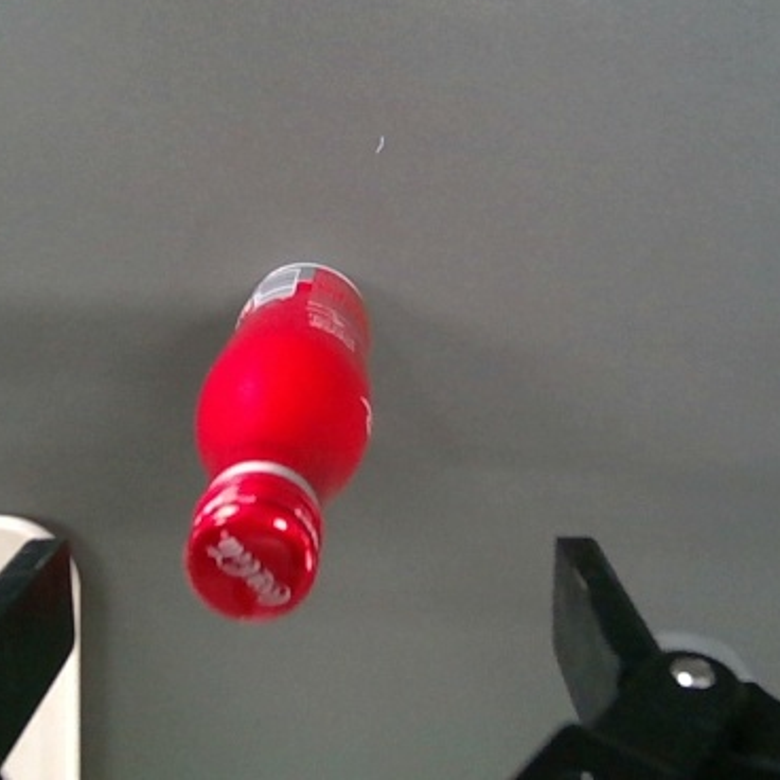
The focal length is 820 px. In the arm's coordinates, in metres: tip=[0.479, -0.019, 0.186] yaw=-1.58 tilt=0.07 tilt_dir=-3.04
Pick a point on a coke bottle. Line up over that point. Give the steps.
Coke bottle: at (272, 441)
Going straight down, the gripper lands at: (310, 490)
Error right in the image ≈ -0.010 m
Error up in the image ≈ 0.005 m
Image right, in the arm's axes = (cos(yaw), sin(yaw)) = (cos(-1.58), sin(-1.58)) = (-0.009, -1.000)
Image up, in the arm's axes = (-sin(yaw), cos(yaw)) = (1.000, -0.009)
Move = error right × image right + error up × image up = -0.010 × (-0.009, -1.000) + 0.005 × (1.000, -0.009) = (0.005, 0.010) m
New position = tip + move = (0.479, -0.019) + (0.005, 0.010) = (0.484, -0.009) m
Distance to move = √(0.005² + 0.010²) = 0.011 m
Lined up already (within 0.02 m)? 0.011 < 0.02, so yes
